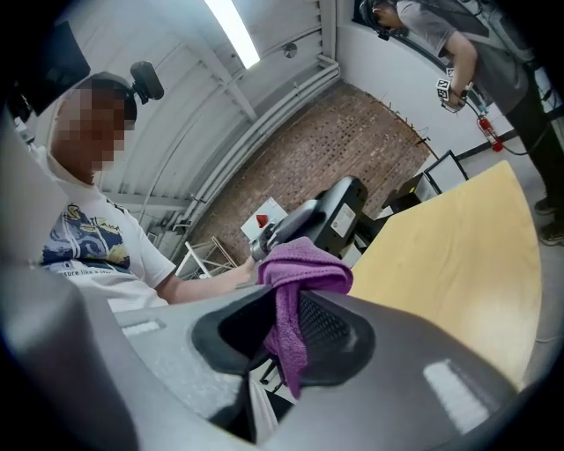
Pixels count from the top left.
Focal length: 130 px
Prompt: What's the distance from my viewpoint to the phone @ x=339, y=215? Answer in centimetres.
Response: Close to 16.3 centimetres.

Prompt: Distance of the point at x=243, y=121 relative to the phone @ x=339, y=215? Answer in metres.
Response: approx 2.394 metres

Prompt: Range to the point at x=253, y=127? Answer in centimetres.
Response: It's roughly 160.5 centimetres from the lens.

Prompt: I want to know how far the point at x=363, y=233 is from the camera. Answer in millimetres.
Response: 1067 millimetres from the camera.

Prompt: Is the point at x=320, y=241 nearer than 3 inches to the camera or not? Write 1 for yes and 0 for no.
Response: 0

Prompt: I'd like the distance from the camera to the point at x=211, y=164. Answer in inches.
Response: Approximately 79.2 inches.

